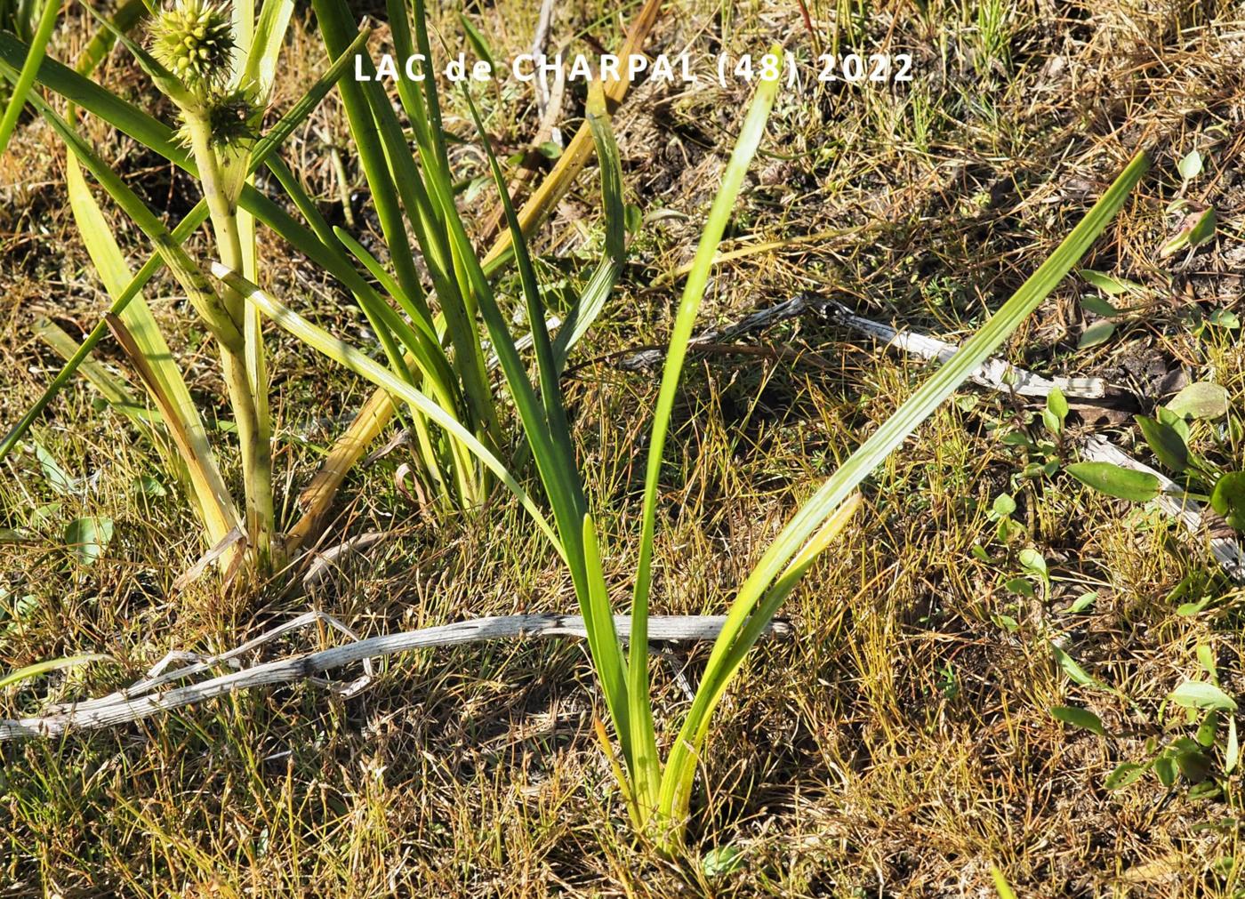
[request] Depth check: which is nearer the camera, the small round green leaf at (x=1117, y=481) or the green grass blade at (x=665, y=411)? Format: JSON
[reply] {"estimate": "green grass blade"}
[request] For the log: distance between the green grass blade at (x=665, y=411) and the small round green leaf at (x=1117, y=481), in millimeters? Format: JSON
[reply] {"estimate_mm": 224}
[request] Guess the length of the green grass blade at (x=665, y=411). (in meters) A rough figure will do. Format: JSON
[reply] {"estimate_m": 0.25}
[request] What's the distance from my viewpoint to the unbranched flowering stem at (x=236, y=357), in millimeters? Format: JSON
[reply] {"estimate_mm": 728}
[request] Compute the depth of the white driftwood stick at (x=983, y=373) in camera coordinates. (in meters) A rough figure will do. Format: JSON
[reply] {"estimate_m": 0.82}
